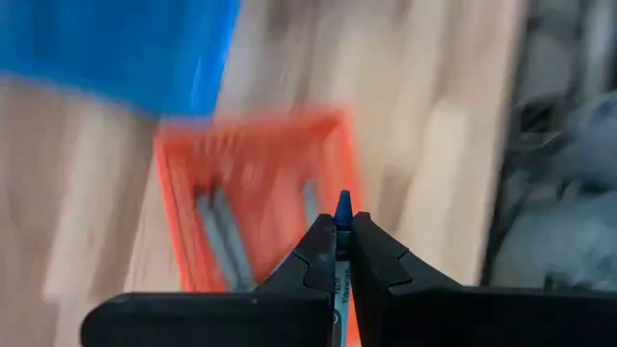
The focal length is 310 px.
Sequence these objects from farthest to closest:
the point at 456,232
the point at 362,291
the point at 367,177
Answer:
1. the point at 456,232
2. the point at 367,177
3. the point at 362,291

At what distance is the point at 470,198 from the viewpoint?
0.306m

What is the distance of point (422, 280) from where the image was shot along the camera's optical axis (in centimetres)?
6.1

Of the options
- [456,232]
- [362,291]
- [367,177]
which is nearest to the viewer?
[362,291]

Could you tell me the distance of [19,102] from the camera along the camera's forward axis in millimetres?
181

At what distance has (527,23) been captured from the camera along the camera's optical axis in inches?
12.77

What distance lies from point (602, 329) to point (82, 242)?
0.240m

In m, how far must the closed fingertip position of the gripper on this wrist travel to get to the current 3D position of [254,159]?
0.134

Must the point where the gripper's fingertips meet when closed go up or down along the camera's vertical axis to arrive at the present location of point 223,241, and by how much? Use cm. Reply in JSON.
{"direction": "down", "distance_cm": 2.7}

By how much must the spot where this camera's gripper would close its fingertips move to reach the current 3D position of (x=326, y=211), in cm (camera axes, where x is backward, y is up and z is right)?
(-13.7, -0.9, 0.2)

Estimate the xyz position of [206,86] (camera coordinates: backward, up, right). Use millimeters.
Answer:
(-213, 61, -71)

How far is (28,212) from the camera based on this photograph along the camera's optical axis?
185 mm

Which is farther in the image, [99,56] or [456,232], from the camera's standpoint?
[456,232]

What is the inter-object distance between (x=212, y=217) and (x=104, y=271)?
0.075 metres

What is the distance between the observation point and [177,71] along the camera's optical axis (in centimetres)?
20.8

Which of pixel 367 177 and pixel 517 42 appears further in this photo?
pixel 517 42

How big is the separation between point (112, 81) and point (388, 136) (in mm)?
209

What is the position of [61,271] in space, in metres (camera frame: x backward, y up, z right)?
(-0.191, -0.059, -0.155)

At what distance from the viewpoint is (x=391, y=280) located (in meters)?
0.062

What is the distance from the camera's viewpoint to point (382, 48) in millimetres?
265

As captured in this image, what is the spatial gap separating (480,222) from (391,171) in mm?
119

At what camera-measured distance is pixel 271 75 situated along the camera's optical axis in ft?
0.763

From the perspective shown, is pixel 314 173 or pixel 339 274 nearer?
pixel 339 274

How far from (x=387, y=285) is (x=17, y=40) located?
9.40 inches

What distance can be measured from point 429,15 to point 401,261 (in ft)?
0.920

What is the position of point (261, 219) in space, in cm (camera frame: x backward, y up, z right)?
(-23.3, -3.2, -3.6)

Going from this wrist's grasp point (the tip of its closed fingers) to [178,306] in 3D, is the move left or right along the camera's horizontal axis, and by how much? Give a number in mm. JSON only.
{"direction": "left", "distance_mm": 25}
